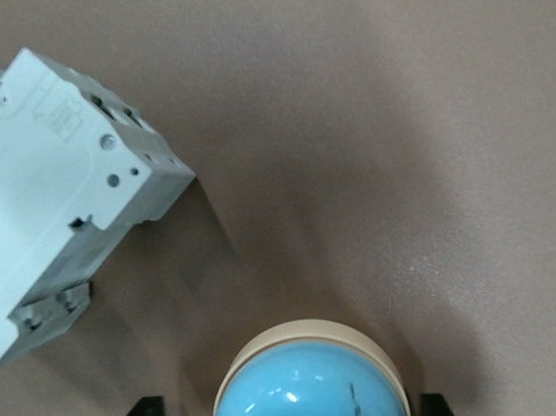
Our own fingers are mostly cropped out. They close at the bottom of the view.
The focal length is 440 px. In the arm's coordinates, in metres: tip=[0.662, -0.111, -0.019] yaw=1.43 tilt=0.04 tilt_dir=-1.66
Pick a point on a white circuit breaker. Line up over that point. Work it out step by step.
White circuit breaker: at (62, 167)
Where the gripper would land: (292, 402)
Offset right in the picture: about -0.051 m
Offset up in the picture: about 0.086 m
Picture right, in the arm's axes = (cos(yaw), sin(yaw)) = (cos(1.43), sin(1.43)) = (0.140, 0.990)
Picture up, in the arm's axes = (-sin(yaw), cos(yaw)) = (-0.990, 0.140)
Move = offset right * picture right + offset up * picture up = -0.051 * (0.140, 0.990) + 0.086 * (-0.990, 0.140) = (-0.092, -0.038) m
New position = tip + move = (0.662, -0.111) + (-0.092, -0.038) = (0.570, -0.149) m
Length of the move = sqrt((-0.092)^2 + (-0.038)^2) = 0.100 m
Lined up before moving (within 0.02 m)? 0.100 >= 0.02, so no
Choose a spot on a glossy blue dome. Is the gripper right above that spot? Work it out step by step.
Glossy blue dome: at (304, 397)
Where the gripper would land: (292, 402)
Offset right in the picture: about 0.009 m
Offset up in the picture: about 0.025 m
Picture right, in the arm's axes = (cos(yaw), sin(yaw)) = (cos(1.43), sin(1.43)) = (0.140, 0.990)
Picture up, in the arm's axes = (-sin(yaw), cos(yaw)) = (-0.990, 0.140)
Move = offset right * picture right + offset up * picture up = 0.009 * (0.140, 0.990) + 0.025 * (-0.990, 0.140) = (-0.023, 0.012) m
New position = tip + move = (0.662, -0.111) + (-0.023, 0.012) = (0.639, -0.099) m
Length of the move = sqrt((-0.023)^2 + 0.012^2) = 0.026 m
Lined up (within 0.02 m)? 0.026 >= 0.02, so no
